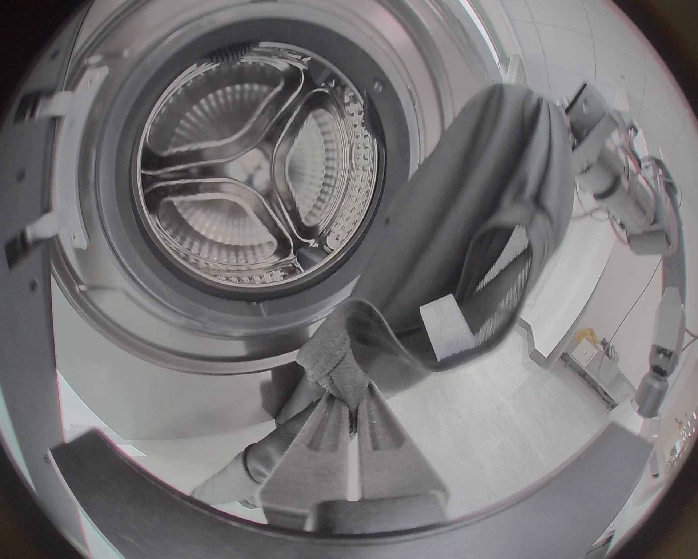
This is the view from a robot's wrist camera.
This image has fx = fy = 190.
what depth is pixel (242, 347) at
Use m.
~0.20 m

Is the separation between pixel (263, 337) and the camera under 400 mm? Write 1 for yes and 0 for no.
1

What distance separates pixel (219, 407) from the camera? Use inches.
~9 in

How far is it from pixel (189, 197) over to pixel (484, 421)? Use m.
~1.10 m

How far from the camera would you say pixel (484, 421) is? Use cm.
~49 cm

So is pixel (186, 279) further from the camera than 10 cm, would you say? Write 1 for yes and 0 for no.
1

